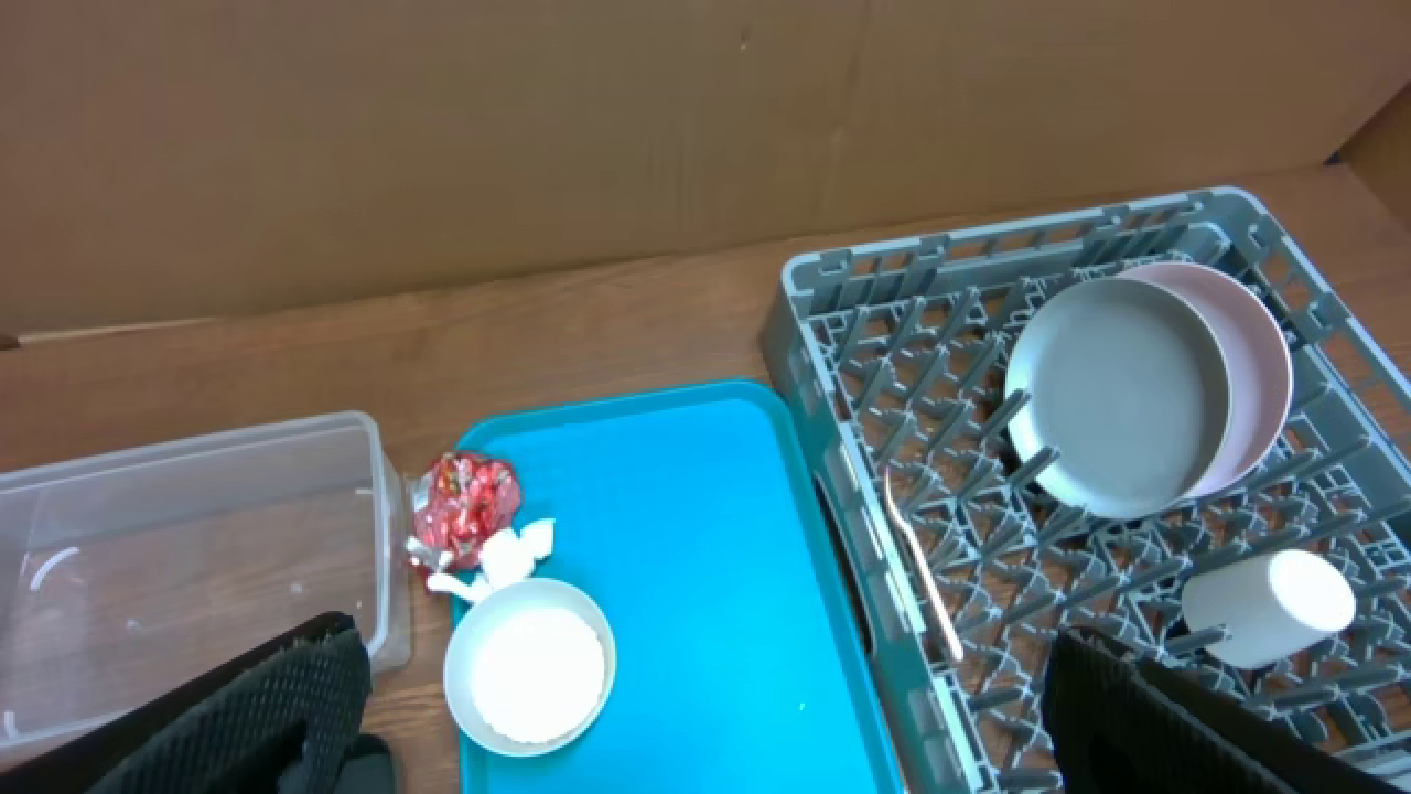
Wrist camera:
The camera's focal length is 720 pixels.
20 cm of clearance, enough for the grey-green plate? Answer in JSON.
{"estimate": true}

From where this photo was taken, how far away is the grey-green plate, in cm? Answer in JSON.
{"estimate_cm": 56}

